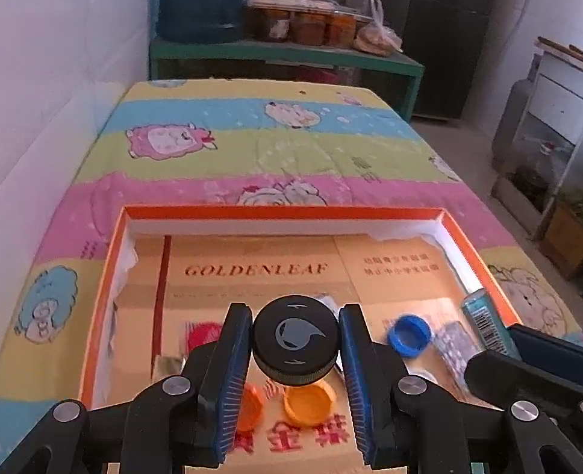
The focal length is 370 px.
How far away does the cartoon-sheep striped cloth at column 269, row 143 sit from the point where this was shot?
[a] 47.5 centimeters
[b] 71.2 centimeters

[a] 47.5 centimeters

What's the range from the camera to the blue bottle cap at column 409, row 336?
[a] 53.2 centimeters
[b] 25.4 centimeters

[b] 25.4 centimeters

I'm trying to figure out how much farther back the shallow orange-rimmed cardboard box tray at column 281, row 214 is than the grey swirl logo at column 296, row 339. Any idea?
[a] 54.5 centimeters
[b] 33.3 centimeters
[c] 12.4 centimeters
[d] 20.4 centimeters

[d] 20.4 centimeters

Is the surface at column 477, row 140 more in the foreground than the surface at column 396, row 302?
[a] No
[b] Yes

[a] No

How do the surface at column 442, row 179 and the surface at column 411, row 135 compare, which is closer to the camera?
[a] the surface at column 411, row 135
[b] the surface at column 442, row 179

[b] the surface at column 442, row 179

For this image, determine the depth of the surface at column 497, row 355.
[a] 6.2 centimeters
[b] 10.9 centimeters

[b] 10.9 centimeters

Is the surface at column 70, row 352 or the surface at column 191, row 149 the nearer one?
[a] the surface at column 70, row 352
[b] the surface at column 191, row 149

[a] the surface at column 70, row 352

